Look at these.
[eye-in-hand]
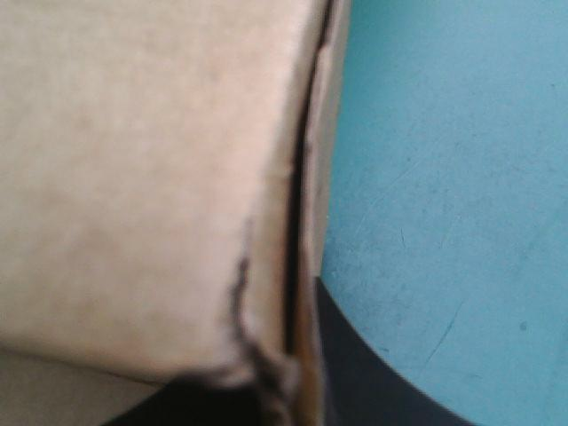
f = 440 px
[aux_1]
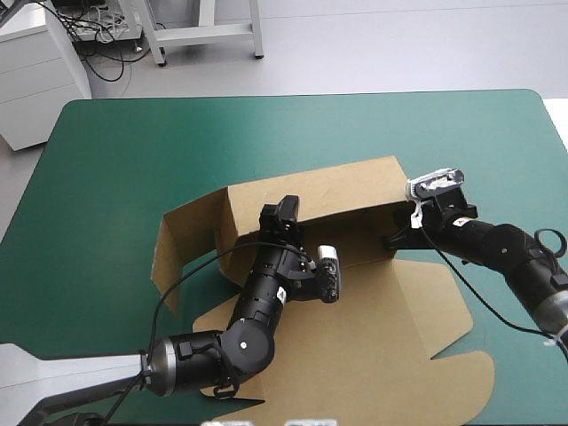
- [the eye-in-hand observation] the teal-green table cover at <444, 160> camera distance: 28.9 centimetres.
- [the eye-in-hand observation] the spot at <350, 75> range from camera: 33.1 centimetres.
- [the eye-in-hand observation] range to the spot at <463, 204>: 27.2 centimetres.
